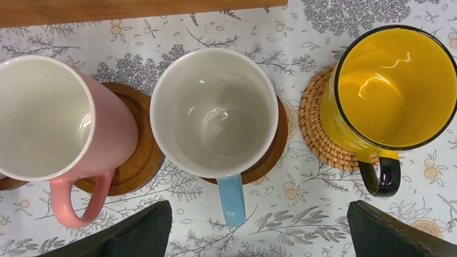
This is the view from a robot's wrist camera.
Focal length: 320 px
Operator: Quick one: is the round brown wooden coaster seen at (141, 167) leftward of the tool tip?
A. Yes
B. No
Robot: A.
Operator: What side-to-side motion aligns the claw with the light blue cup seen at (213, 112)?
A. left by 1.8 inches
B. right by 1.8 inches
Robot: A.
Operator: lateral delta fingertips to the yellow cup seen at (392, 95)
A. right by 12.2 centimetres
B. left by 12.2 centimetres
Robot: A.
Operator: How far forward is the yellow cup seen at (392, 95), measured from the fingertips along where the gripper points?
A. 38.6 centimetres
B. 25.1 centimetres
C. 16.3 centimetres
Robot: C.
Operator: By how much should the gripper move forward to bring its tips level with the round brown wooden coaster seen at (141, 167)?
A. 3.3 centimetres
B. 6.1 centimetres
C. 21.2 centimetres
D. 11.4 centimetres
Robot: D.
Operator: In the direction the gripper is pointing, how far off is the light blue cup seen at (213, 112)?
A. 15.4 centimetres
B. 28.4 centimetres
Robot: A.
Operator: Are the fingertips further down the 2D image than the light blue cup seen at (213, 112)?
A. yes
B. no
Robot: A.
